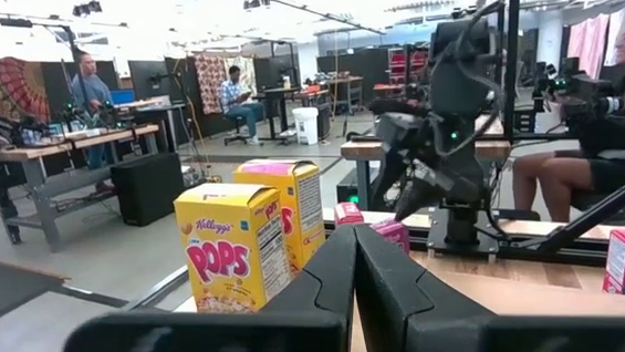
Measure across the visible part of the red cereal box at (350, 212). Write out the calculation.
Physical span ≈ 4.8 cm
Edge pixels: (334, 214), (361, 212)
Apparent span = √((361 - 334)² + (214 - 212)²) = 27 px
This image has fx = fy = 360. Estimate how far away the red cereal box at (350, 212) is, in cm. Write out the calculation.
Distance = focal length · physical span / apparent span = 360 · 4.8 / 27 = 64.0 cm
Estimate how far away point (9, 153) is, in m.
2.831
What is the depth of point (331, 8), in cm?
529.6
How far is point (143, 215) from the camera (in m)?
3.359
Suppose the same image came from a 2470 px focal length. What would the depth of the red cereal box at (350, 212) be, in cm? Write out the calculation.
Distance = focal length · physical span / apparent span = 2470 · 4.8 / 27 = 439.1 cm
